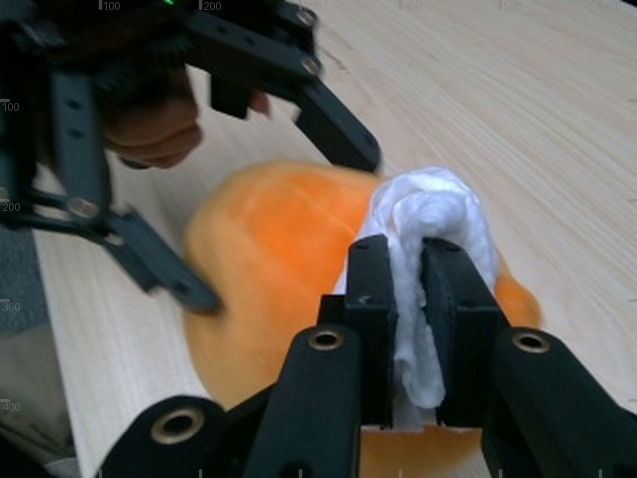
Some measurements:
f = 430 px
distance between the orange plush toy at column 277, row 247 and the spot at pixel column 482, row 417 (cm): 7
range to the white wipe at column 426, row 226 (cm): 9
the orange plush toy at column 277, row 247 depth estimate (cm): 12
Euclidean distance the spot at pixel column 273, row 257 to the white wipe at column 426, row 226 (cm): 4
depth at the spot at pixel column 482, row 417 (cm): 7
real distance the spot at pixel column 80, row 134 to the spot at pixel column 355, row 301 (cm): 11
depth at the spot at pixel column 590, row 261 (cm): 24
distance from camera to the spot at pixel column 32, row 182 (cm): 14
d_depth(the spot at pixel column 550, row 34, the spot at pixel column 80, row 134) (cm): 27
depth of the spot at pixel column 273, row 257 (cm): 12
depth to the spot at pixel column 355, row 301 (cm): 7
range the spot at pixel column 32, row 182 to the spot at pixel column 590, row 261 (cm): 27
